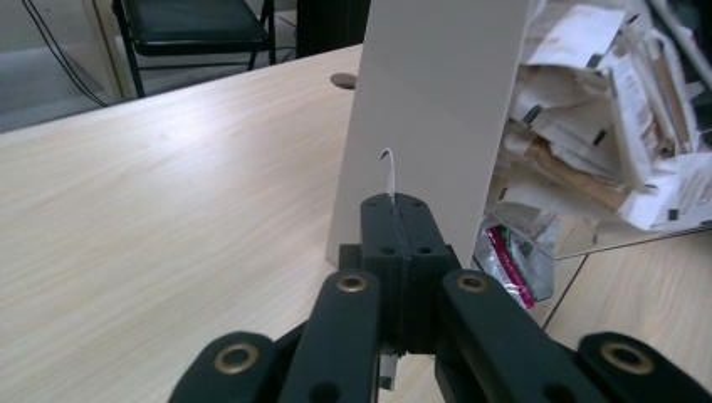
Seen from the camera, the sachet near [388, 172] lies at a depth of twenty-one centimetres.
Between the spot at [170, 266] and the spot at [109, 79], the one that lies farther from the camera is the spot at [109, 79].
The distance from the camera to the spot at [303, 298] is twenty-eight centimetres.
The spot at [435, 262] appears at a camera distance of eight centimetres.
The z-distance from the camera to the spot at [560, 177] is sixteen centimetres.
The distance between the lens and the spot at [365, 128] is twenty-one centimetres.
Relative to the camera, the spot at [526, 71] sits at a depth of fifteen centimetres.
